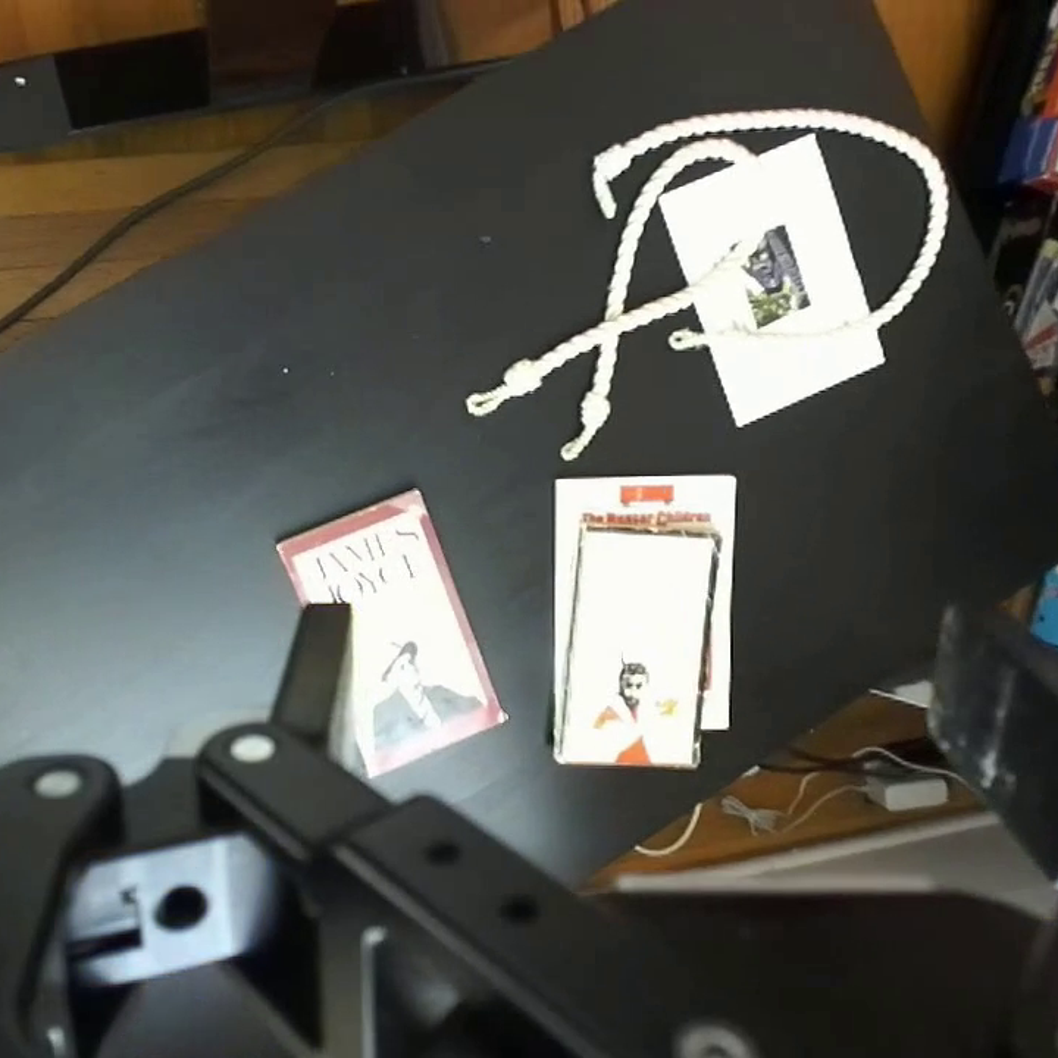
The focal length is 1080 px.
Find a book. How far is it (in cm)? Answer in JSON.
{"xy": [413, 703], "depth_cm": 78.5}
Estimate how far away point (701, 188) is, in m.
0.777
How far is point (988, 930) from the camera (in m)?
0.091
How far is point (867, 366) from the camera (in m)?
0.820
